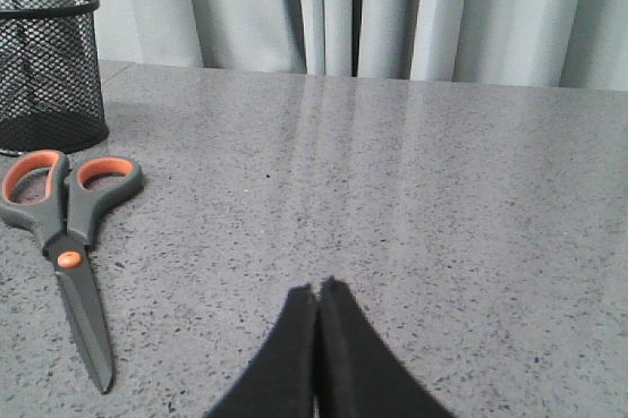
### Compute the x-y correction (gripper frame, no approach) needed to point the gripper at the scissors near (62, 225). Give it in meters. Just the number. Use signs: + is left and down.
[0.129, 0.053]

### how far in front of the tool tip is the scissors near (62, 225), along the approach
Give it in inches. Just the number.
6.3

